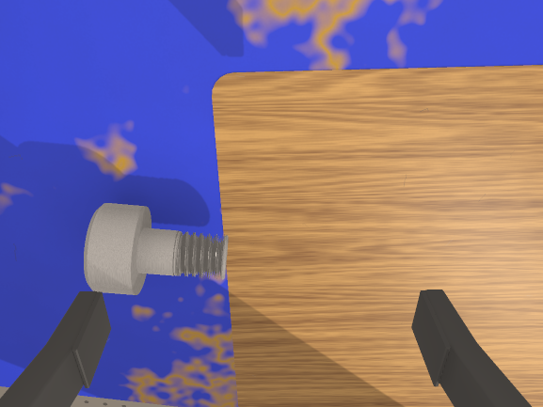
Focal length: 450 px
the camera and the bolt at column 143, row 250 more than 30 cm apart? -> no
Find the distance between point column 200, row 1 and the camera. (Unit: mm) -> 157 mm
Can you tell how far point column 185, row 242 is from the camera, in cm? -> 18.6 cm
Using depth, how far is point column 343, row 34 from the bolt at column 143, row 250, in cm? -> 11.4 cm
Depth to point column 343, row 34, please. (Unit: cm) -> 16.4 cm
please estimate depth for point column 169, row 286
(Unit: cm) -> 22.6 cm
